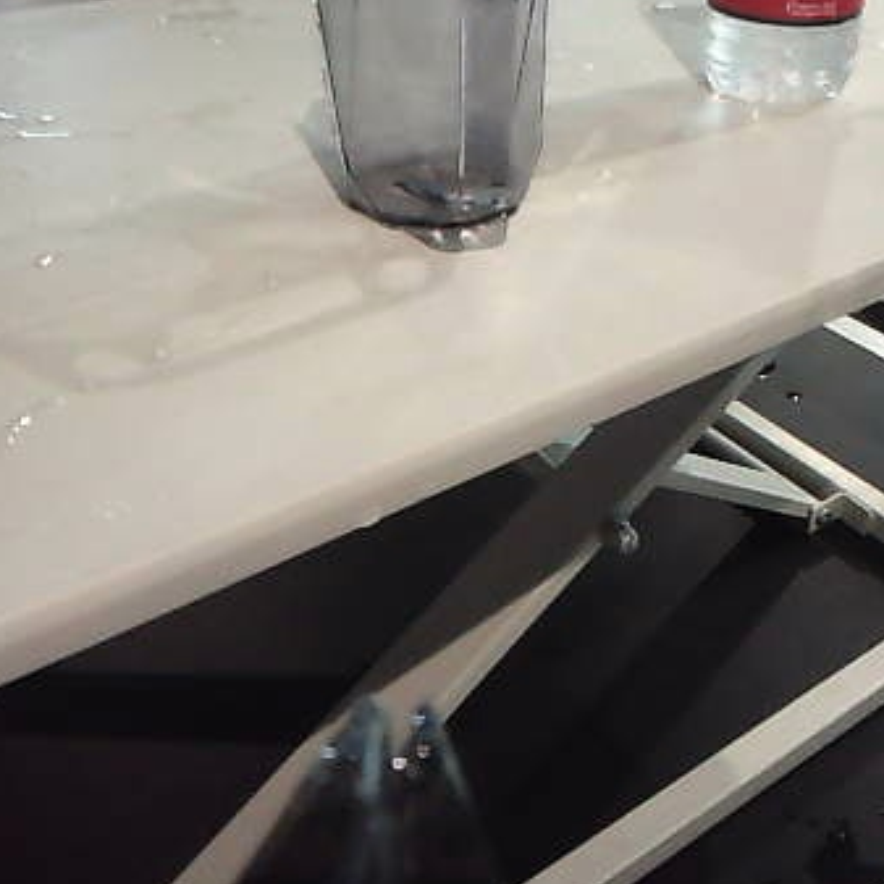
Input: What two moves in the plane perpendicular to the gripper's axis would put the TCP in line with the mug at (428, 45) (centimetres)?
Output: left by 1.8 centimeters, down by 3.3 centimeters
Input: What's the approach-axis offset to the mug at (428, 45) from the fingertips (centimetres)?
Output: 27.7 centimeters
